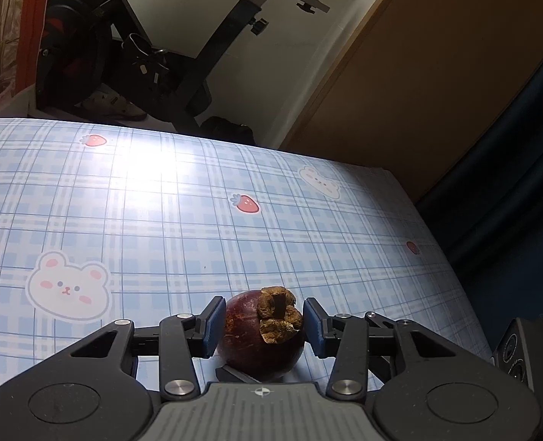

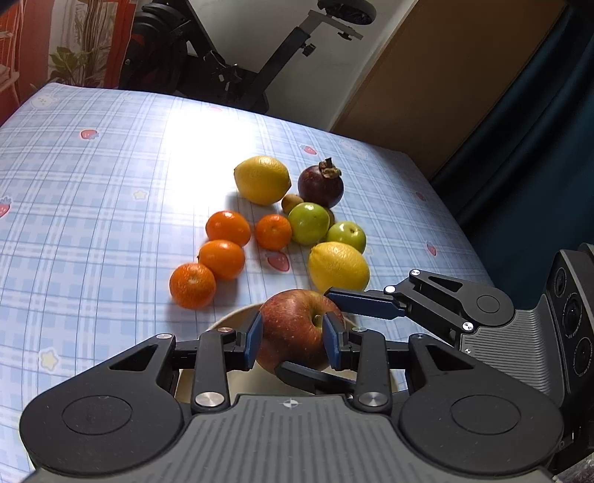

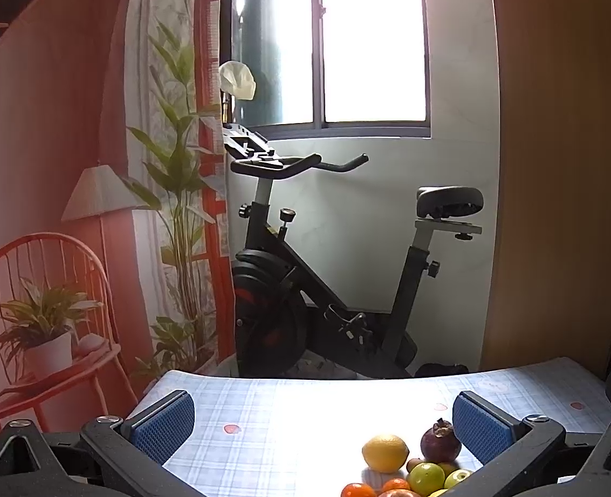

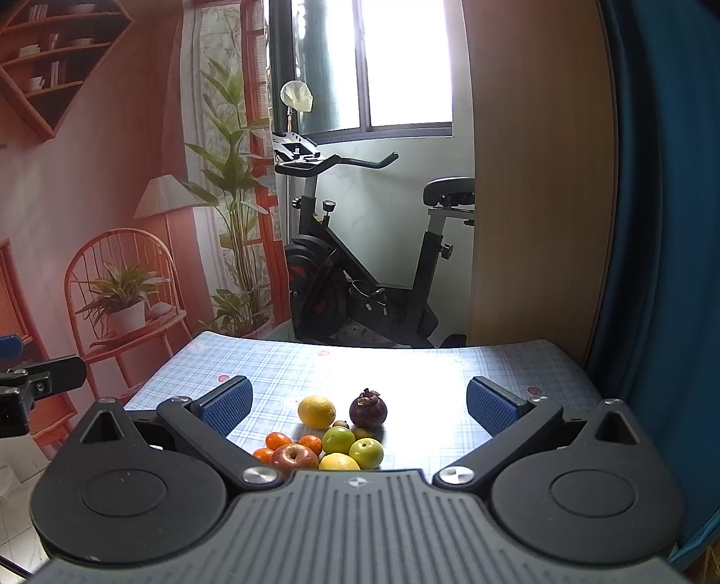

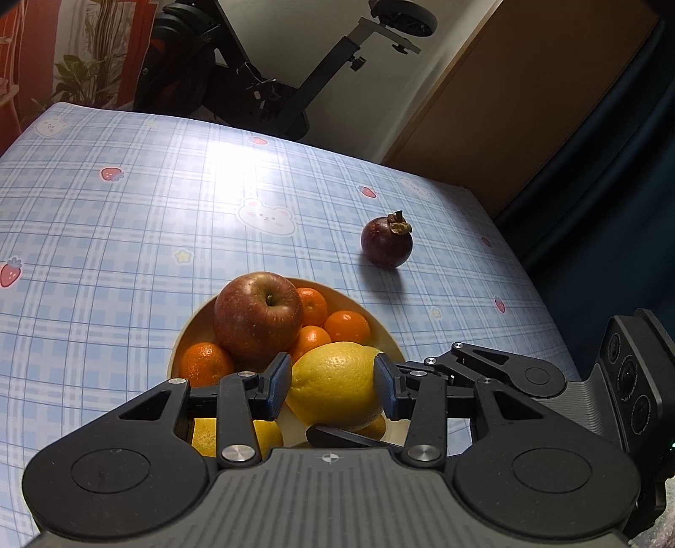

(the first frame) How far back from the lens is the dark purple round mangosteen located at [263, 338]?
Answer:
Roughly 13.5 centimetres
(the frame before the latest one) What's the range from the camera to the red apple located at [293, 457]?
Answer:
Roughly 40.1 centimetres
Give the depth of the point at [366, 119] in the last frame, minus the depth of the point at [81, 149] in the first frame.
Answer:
97.1 centimetres
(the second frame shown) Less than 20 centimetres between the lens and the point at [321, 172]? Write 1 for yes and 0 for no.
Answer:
0
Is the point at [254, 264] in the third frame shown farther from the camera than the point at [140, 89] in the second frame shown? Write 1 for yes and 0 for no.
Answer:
1
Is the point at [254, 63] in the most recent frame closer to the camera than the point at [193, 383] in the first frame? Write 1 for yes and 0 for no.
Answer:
0
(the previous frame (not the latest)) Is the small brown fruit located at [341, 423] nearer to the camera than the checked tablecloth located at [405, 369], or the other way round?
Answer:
The small brown fruit
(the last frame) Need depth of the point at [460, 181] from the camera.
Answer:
Roughly 68.0 centimetres
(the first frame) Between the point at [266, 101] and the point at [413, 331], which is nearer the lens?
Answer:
The point at [413, 331]
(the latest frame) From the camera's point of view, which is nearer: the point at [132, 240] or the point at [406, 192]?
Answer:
The point at [132, 240]
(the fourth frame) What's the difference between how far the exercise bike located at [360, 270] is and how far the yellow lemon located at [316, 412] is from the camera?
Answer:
Roughly 82.7 centimetres
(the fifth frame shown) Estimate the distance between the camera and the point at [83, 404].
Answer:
Roughly 15.3 centimetres
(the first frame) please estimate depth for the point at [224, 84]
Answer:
Roughly 106.0 centimetres
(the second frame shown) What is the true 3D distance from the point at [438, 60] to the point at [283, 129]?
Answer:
Roughly 43.0 centimetres
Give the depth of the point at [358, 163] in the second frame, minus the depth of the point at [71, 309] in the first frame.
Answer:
34.9 centimetres
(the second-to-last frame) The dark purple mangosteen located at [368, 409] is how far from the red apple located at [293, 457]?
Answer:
Roughly 13.5 centimetres
